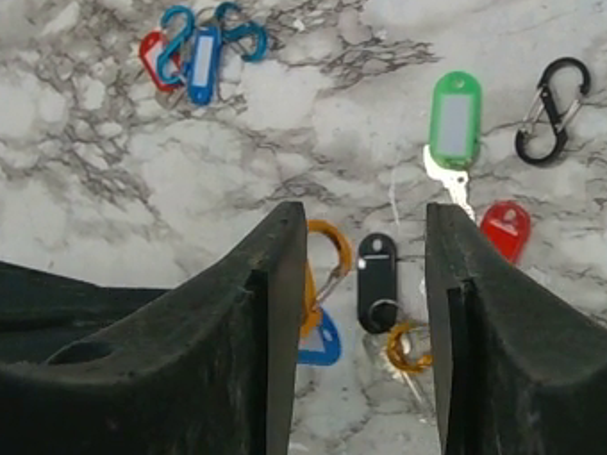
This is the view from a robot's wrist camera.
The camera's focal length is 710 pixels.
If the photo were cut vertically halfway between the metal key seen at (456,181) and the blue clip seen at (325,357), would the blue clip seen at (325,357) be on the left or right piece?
left
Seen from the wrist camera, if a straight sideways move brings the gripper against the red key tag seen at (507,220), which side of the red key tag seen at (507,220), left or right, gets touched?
left
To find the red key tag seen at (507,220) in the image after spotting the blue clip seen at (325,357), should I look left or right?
right
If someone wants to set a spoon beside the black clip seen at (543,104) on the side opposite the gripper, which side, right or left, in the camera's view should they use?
right
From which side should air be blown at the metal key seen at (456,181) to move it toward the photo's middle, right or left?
right
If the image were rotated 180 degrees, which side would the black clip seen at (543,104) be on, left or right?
left
